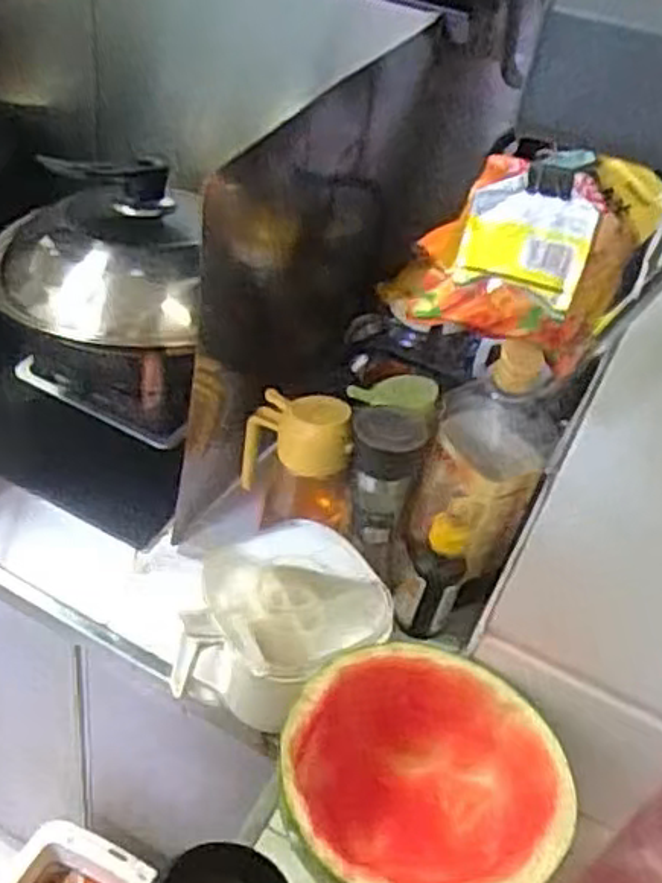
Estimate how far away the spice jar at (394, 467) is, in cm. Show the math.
Opposite edges: (390, 407), (385, 543)
Actual size ~ 12.1 cm
Apparent size = sqrt((390 - 385)**2 + (543 - 407)**2) = 136 px
Focal length ~ 910 px
Distance from the camera = focal length * actual size / apparent size = 910 * 12.1 / 136 = 81.0 cm
